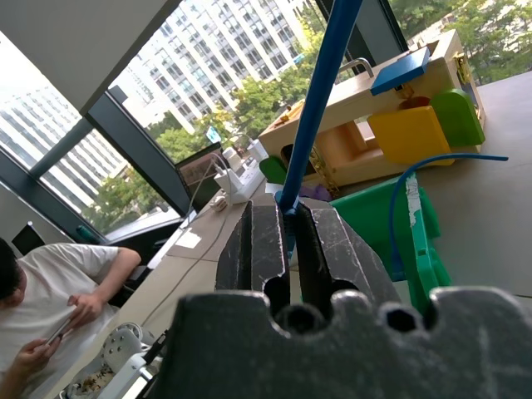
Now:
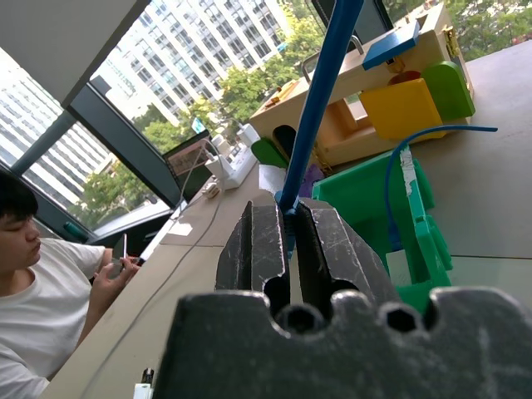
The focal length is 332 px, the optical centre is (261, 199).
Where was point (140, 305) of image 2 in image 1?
[144, 315]
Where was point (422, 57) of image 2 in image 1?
[431, 84]
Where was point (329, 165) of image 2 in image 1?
[336, 185]
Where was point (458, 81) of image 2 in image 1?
[467, 109]
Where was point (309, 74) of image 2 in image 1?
hidden
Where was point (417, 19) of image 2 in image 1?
[428, 45]
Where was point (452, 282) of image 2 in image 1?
hidden
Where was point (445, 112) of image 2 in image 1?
[453, 140]
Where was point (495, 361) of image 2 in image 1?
on the gripper
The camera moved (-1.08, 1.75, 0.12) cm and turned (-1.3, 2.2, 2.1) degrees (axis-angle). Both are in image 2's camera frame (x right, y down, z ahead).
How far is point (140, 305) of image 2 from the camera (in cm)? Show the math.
Same point in image 1: (144, 315)
Lens distortion: small
Without the rotation = (144, 315) rotated by (1.3, -2.2, -2.1) degrees = (135, 313)
Parallax in y = 313 - 305 = 8 px, too small to triangulate
Depth by eye ≈ 68.3 cm
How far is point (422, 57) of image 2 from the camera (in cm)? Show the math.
Same point in image 1: (431, 84)
Lens distortion: small
Without the rotation = (431, 84) rotated by (1.3, -2.2, -2.1) degrees = (412, 72)
Parallax in y = 72 - 57 = 15 px
Pixels from centre = 72 - 199 = -127 px
Depth = (focal length · move down - pixels from centre · move ahead) / parallax = (332 · 1.75 - (-127) · 0.12) / 15 = (581 - (-15.24)) / 15 = 596.24 / 15 = 39.7 cm
